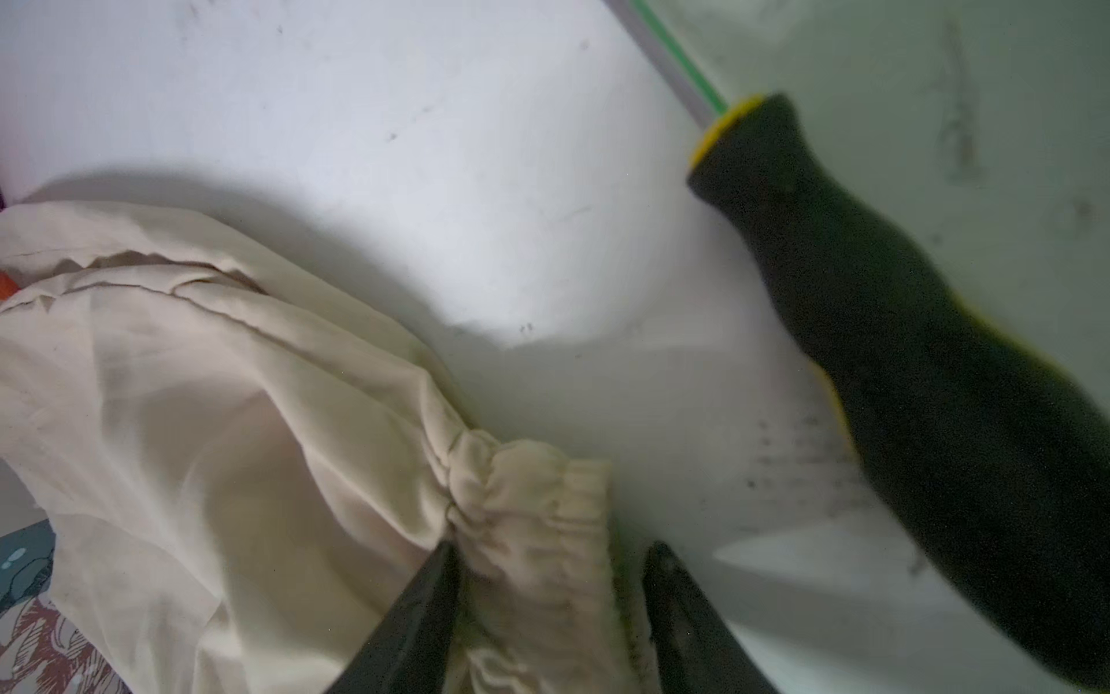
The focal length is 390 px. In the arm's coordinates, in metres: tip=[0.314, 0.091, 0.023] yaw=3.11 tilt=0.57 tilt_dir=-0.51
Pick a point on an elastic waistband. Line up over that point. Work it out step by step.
Elastic waistband: at (535, 499)
Spot straight below the gripper: (549, 564)
Gap right in the picture ≈ -0.004 m
Gap up in the picture ≈ 0.016 m
Picture right, in the arm's axes = (cos(yaw), sin(yaw)) = (cos(3.11), sin(3.11)) = (-1.000, 0.032)
Picture up, in the arm's axes = (-sin(yaw), cos(yaw)) = (-0.032, -1.000)
Move = gap right × picture right + gap up × picture up = -0.004 × (-1.000, 0.032) + 0.016 × (-0.032, -1.000) = (0.003, -0.016) m
Target = tip + move = (0.314, 0.091) + (0.003, -0.016) = (0.317, 0.075) m
Distance to move = √(0.003² + (-0.016)²) = 0.016 m
Already lined up (within 0.02 m)? 0.016 < 0.02, so yes
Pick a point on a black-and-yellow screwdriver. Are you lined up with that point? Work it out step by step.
Black-and-yellow screwdriver: at (901, 360)
Spot straight below the gripper: (549, 564)
Gap right in the picture ≈ 0.055 m
Gap up in the picture ≈ 0.057 m
Picture right, in the arm's axes = (cos(yaw), sin(yaw)) = (cos(3.11), sin(3.11)) = (-1.000, 0.032)
Picture up, in the arm's axes = (-sin(yaw), cos(yaw)) = (-0.032, -1.000)
Move = gap right × picture right + gap up × picture up = 0.055 × (-1.000, 0.032) + 0.057 × (-0.032, -1.000) = (-0.057, -0.055) m
Target = tip + move = (0.314, 0.091) + (-0.057, -0.055) = (0.257, 0.036) m
Distance to move = √((-0.057)² + (-0.055)²) = 0.079 m
Lined up (within 0.02 m)? 0.079 ≥ 0.02, so no
